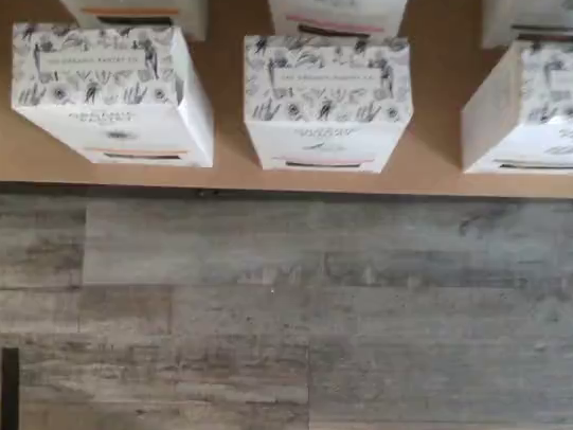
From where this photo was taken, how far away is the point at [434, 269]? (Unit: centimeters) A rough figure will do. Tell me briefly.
The point at [434, 269] is at a depth of 69 centimeters.
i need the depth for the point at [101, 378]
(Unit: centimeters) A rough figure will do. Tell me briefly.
The point at [101, 378] sits 68 centimeters from the camera.
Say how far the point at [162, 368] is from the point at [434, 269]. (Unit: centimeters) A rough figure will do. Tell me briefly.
The real-world distance between the point at [162, 368] and the point at [434, 269] is approximately 31 centimeters.
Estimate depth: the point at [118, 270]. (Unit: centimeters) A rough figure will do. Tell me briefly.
The point at [118, 270] has a depth from the camera of 70 centimeters.
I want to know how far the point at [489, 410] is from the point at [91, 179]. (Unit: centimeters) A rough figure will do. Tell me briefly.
The distance separating the point at [489, 410] and the point at [91, 179] is roughly 47 centimeters.
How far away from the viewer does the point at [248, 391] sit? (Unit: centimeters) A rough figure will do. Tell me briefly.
Along the camera's viewing axis, the point at [248, 391] is 68 centimeters out.
